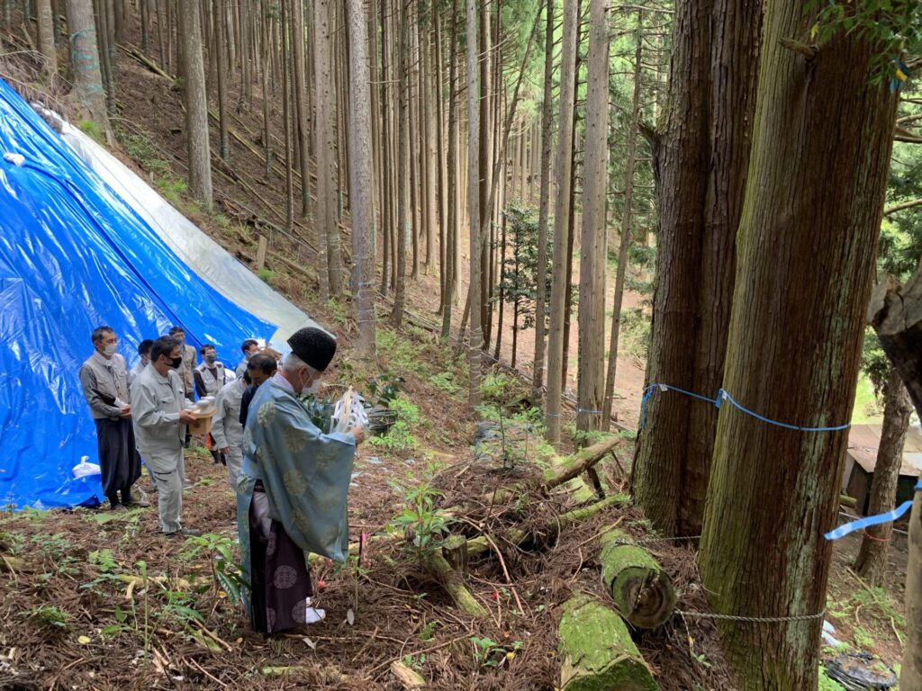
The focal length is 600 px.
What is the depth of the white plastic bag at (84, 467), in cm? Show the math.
Edges: (71, 470), (100, 471)
True span ≈ 30.4 cm
Span in the image = √((100 − 71)² + (471 − 470)²) = 29 px
Depth = focal length × true span / span in the image = 600 × 30.4 / 29 = 629.0 cm
